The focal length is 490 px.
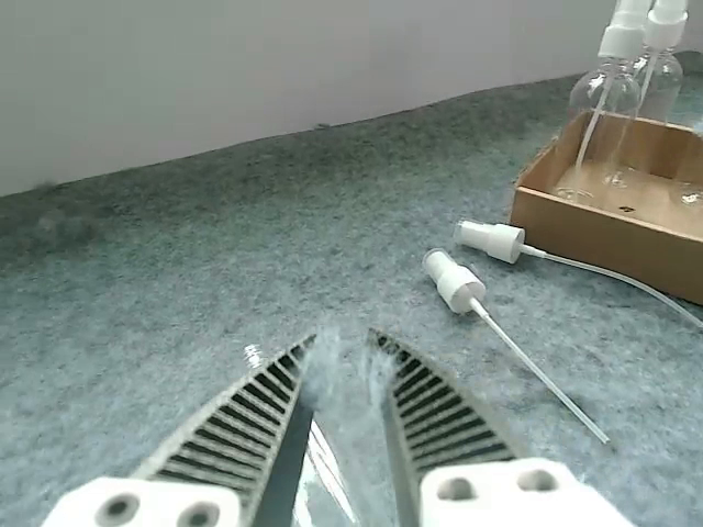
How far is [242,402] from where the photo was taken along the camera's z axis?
0.105 meters

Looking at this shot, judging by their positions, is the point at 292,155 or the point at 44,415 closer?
the point at 44,415

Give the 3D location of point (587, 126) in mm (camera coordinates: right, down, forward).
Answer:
(153, -87, 322)

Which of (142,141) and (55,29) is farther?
(142,141)

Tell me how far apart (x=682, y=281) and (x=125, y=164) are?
42.5 cm

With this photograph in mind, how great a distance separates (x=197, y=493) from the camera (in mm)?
75

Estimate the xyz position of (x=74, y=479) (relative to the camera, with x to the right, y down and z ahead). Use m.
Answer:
(-0.121, 0.095, 0.217)

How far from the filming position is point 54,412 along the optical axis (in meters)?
0.244

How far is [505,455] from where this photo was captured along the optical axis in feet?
0.279

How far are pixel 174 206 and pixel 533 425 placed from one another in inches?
11.66

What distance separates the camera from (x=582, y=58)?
58.0 cm

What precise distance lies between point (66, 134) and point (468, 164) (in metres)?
0.332

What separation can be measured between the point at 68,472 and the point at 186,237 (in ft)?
0.572

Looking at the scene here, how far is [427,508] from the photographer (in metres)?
0.073

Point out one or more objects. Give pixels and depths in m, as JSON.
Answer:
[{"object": "pale wall", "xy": [275, 67], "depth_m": 0.440}]

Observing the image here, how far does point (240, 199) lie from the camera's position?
39.2 cm

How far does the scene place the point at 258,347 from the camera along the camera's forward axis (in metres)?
0.272

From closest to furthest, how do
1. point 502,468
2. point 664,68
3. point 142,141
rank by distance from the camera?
point 502,468 < point 664,68 < point 142,141
